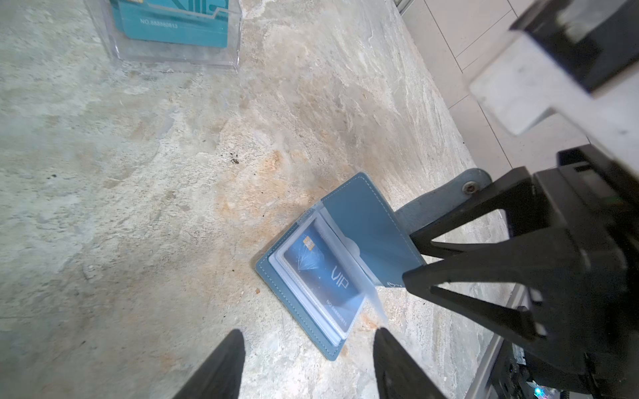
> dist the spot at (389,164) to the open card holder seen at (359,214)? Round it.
Straight line: 0.19m.
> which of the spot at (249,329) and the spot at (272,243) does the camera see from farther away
My answer is the spot at (272,243).
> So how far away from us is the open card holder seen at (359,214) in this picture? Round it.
It's roughly 0.18m from the lens.
